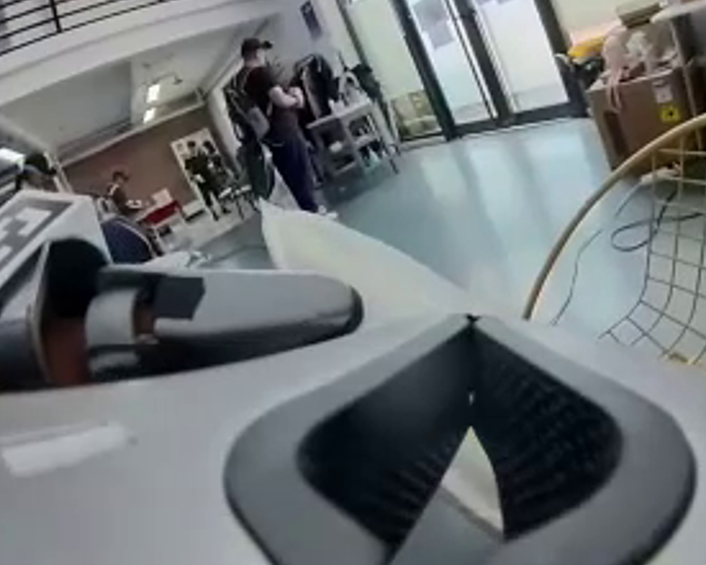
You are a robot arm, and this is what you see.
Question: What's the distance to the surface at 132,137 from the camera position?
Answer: roughly 741.4 centimeters

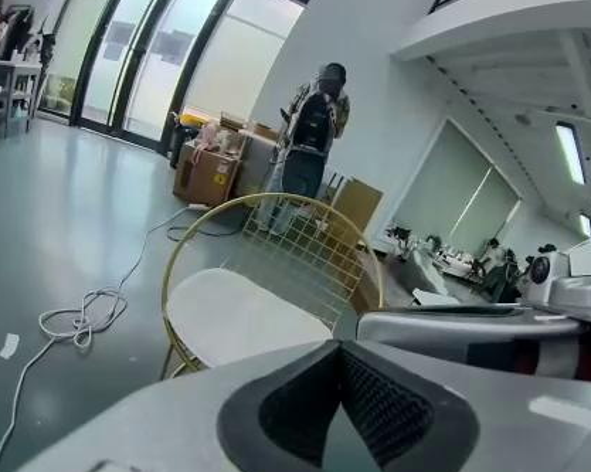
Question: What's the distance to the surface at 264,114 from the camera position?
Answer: roughly 228.1 centimeters

